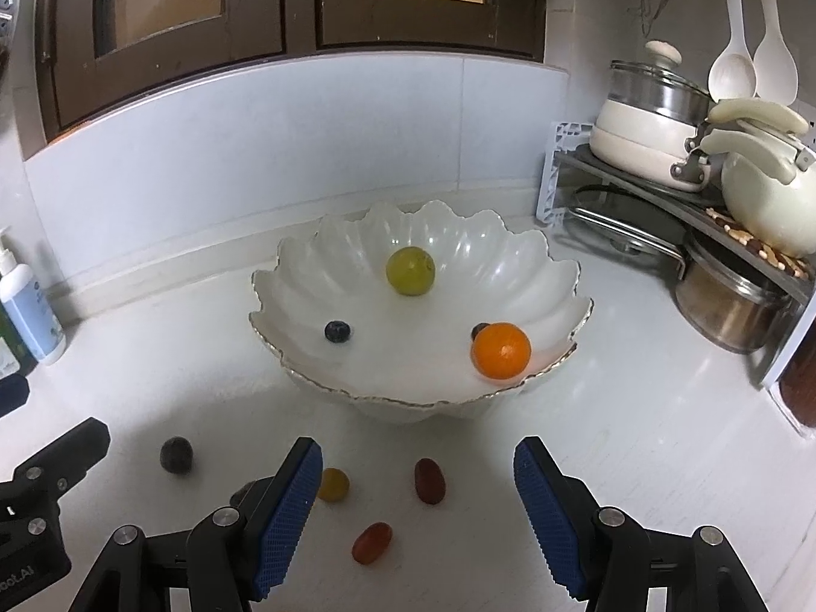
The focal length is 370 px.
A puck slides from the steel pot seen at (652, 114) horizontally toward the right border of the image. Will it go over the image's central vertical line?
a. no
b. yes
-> a. no
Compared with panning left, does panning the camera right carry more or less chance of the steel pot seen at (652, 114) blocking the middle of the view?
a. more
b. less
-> a. more
